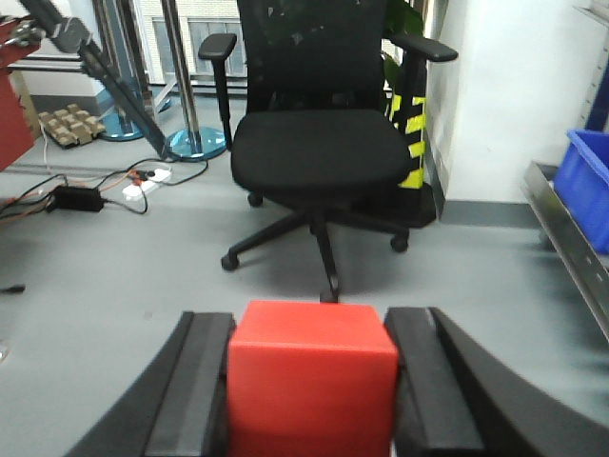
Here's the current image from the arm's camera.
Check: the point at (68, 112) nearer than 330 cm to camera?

yes

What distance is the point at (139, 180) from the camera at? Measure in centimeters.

197.3 cm, roughly.

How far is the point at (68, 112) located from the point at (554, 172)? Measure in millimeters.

Somewhere around 2252 mm.

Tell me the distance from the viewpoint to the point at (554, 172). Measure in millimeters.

Roughly 1417 mm from the viewpoint.

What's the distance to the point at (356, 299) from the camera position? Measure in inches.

Around 56.8 in.

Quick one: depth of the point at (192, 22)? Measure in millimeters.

The camera is 2575 mm from the point at (192, 22).

